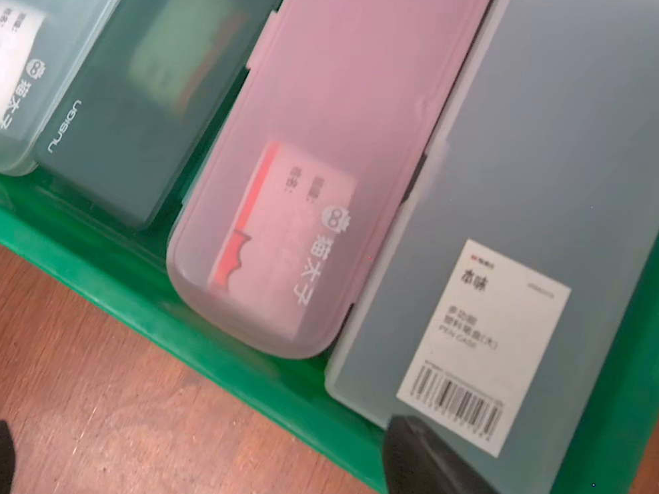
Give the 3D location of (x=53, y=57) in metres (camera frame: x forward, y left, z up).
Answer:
(0.187, 0.134, 0.087)

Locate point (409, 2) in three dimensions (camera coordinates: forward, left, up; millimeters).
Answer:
(189, -31, 93)

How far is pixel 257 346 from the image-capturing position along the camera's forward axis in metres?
0.175

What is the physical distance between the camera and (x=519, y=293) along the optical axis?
0.172m

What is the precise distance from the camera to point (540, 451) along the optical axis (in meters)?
0.169

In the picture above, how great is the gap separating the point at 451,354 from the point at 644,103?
0.102 m

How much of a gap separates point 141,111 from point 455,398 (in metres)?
0.162

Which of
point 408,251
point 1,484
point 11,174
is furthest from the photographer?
point 11,174

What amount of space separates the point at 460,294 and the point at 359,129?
6.6 cm

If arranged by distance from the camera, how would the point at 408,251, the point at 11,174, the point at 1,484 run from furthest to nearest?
the point at 11,174
the point at 408,251
the point at 1,484

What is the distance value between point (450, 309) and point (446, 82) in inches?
3.17

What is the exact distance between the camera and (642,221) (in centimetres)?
17.8

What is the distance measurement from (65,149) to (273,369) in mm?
131

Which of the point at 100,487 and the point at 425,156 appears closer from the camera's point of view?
the point at 425,156

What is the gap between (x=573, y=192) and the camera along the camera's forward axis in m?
0.177

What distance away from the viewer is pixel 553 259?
0.573ft

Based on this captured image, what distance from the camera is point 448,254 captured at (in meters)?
0.172

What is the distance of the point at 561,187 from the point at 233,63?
5.22 inches

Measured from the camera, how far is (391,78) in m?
0.185

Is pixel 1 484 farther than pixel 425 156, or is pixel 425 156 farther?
pixel 425 156

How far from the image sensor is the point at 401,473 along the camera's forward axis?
0.103m

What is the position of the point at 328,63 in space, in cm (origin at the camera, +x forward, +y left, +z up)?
(18.4, 0.1, 7.1)

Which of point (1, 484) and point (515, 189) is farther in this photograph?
point (515, 189)
